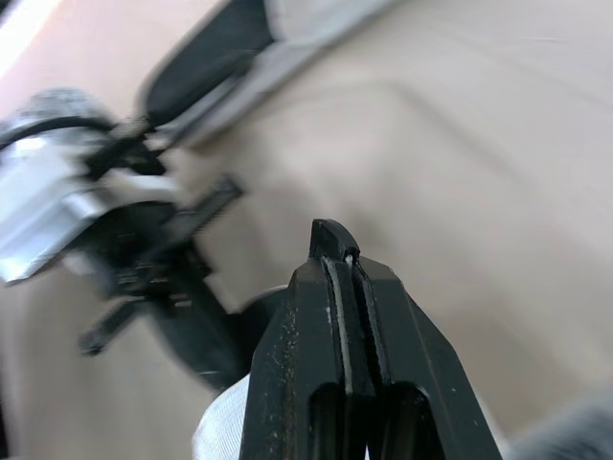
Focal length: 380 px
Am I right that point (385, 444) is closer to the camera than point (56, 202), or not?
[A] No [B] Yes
B
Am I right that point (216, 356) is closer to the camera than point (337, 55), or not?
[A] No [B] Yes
B
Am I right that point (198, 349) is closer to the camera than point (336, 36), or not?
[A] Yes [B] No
A
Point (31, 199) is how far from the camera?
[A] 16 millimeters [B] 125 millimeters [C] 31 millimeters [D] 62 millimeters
B
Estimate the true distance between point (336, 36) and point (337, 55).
12 millimeters.
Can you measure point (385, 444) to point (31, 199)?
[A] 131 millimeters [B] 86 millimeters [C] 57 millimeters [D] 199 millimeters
A
